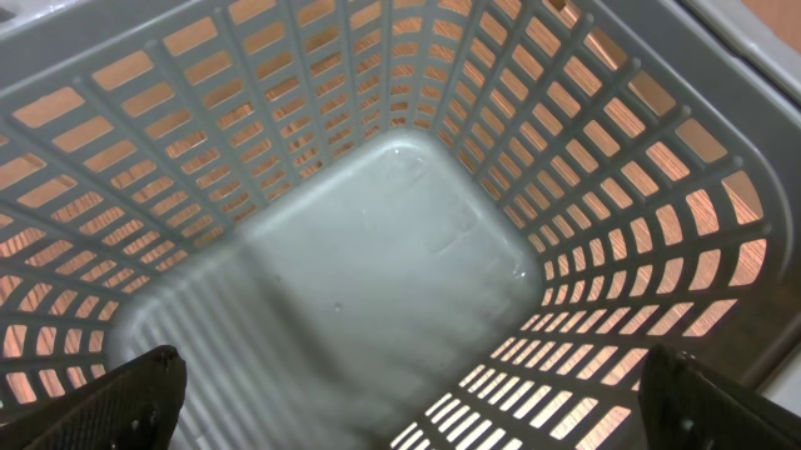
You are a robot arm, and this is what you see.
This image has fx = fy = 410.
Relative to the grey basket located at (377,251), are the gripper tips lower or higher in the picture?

In the picture, the gripper tips appear lower than the grey basket located at (377,251).

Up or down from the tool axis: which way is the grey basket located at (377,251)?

Move the gripper down.

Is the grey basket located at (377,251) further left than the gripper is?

yes

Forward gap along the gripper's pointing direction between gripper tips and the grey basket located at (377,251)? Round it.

27 centimeters in the pointing direction.

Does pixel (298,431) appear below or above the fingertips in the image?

Pixel (298,431) appears below the fingertips in the image.

